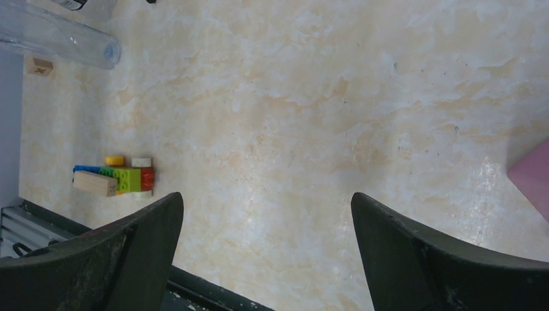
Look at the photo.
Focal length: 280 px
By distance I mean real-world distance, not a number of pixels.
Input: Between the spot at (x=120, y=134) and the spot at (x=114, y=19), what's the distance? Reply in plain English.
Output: Straight-line distance, the spot at (x=120, y=134) to the spot at (x=114, y=19): 19.0 cm.
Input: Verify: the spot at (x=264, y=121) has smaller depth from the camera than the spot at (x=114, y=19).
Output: Yes
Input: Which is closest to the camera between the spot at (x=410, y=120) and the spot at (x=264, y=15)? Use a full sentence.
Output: Of the spot at (x=410, y=120) and the spot at (x=264, y=15), the one in front from the camera's view is the spot at (x=410, y=120).
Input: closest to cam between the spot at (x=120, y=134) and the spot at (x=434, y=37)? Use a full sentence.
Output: Between the spot at (x=120, y=134) and the spot at (x=434, y=37), the one more in the foreground is the spot at (x=434, y=37).
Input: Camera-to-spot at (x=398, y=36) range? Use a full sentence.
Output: The spot at (x=398, y=36) has a depth from the camera of 27.8 cm.
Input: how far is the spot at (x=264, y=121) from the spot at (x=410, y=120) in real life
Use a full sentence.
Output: The Euclidean distance from the spot at (x=410, y=120) to the spot at (x=264, y=121) measures 16.2 cm.
